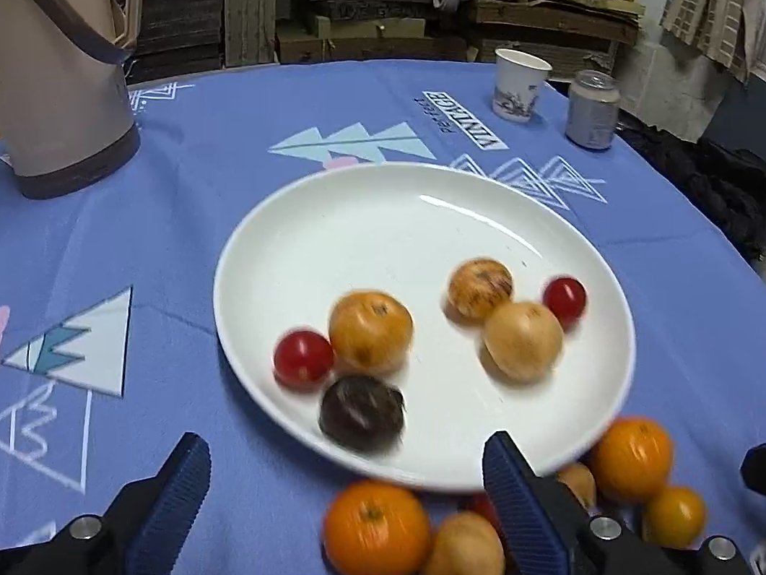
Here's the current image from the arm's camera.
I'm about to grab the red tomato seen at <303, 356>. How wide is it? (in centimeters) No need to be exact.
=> Maybe 3 centimeters.
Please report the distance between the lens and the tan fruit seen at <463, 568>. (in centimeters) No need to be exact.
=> 14 centimeters from the camera.
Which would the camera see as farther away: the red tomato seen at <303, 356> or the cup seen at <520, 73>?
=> The cup is the farther one.
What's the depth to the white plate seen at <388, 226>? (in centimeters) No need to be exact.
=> Roughly 33 centimeters from the viewpoint.
